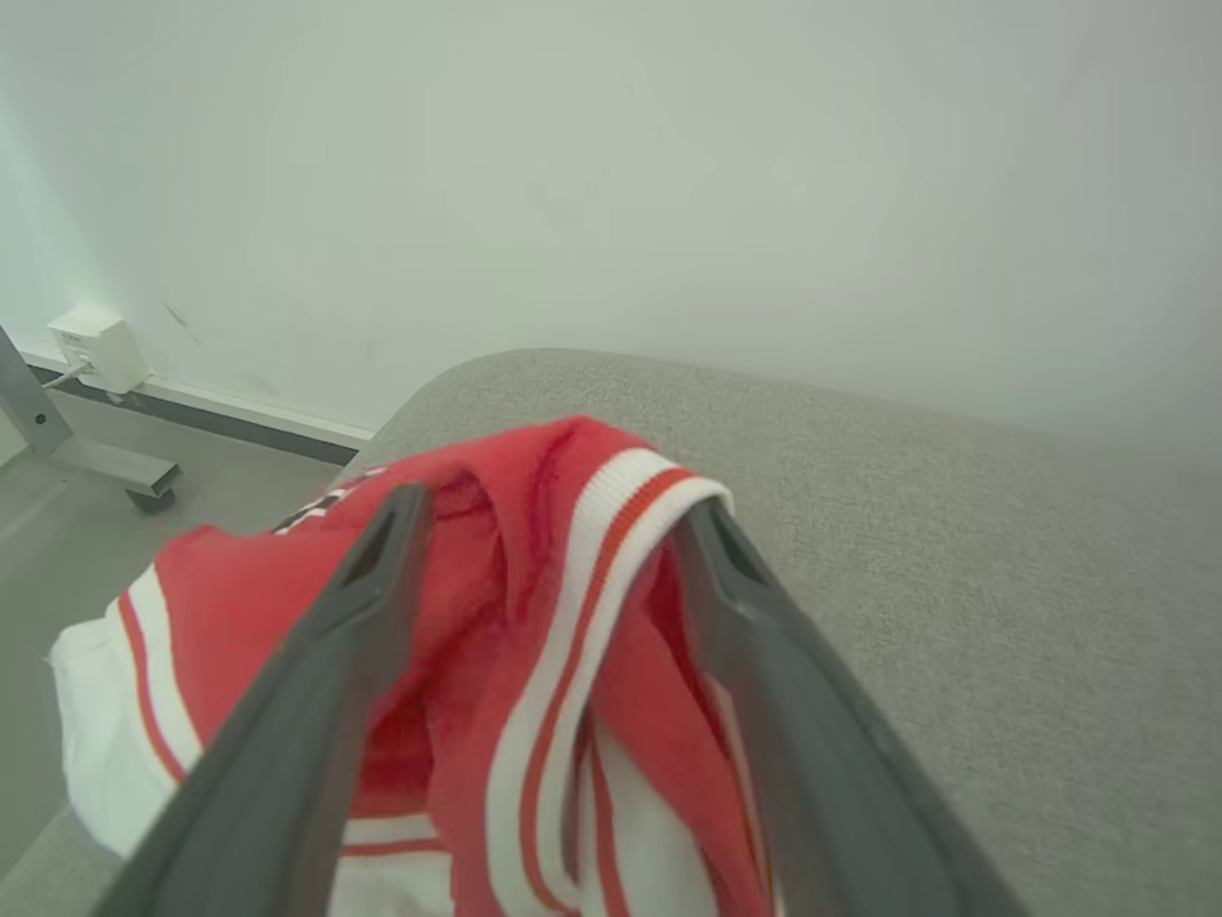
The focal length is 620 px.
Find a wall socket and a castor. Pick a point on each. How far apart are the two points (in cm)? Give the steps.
Wall socket: at (91, 348), depth ~ 70.7 cm
Castor: at (152, 502), depth ~ 67.7 cm
Gap across the image ~ 20.3 cm
Depth gap = 70.7 - 67.7 = 3.0 cm
Straight-line distance = sqrt(gap across the image**2 + depth gap**2) = sqrt(20.3**2 + 3.0**2) = 20.5 cm
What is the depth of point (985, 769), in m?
0.158
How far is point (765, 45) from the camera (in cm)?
35.5
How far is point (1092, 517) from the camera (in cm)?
22.8
